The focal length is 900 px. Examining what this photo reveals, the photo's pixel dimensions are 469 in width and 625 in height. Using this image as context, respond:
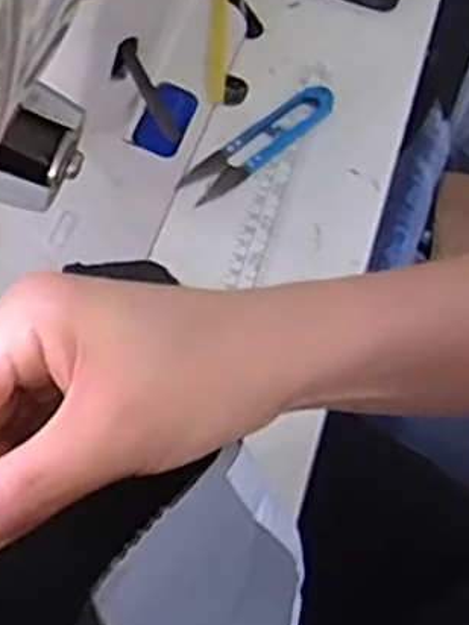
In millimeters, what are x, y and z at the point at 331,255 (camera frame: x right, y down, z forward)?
(54, -32, 507)

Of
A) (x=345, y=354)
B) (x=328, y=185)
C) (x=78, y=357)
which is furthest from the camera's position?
(x=328, y=185)

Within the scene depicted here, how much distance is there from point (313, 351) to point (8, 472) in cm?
9.9

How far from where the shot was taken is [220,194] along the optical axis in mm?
515

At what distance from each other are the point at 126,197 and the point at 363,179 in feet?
0.467

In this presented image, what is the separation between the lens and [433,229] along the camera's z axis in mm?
931

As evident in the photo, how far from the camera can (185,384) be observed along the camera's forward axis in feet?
0.854

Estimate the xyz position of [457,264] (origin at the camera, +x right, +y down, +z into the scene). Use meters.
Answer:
(0.083, -0.018, 0.341)

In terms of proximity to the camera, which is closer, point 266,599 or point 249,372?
point 249,372

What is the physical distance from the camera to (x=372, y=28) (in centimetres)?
59.3

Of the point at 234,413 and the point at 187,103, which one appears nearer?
the point at 234,413

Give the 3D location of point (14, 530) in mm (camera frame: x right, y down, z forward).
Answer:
(-60, 59, 249)

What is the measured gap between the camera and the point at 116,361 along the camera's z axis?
25.5 cm

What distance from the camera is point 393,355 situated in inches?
12.01

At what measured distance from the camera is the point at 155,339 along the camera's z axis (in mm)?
258

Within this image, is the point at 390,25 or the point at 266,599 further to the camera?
the point at 390,25

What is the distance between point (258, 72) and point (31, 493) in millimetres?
377

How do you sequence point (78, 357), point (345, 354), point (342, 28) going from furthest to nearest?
point (342, 28), point (345, 354), point (78, 357)

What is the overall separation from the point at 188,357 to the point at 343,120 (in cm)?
32.5

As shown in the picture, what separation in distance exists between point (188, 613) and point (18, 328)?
10.9cm

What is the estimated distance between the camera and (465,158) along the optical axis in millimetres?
990

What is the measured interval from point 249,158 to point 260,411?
10.84 inches

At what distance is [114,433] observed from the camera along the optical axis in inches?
10.00
